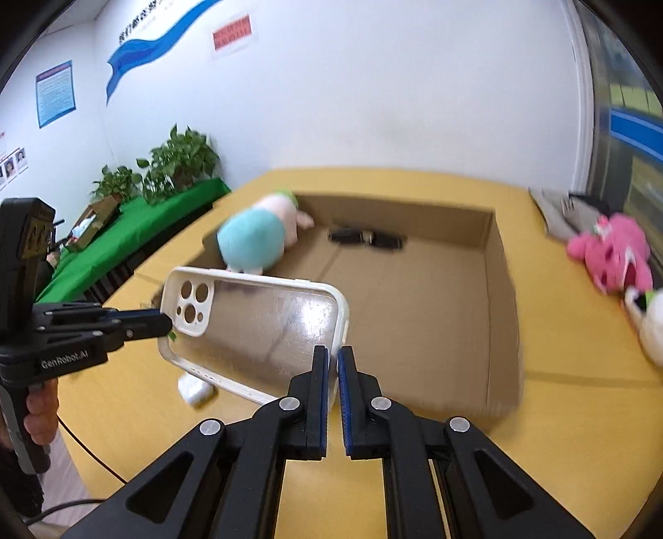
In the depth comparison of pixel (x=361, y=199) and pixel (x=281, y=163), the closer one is pixel (x=361, y=199).
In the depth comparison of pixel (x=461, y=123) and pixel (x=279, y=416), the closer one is pixel (x=279, y=416).
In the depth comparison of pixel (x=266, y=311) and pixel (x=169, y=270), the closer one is pixel (x=266, y=311).
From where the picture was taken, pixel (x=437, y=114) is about 26.4 inches away.
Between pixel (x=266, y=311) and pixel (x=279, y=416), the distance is 3.3 inches.
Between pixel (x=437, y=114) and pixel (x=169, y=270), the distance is 37.2 inches.
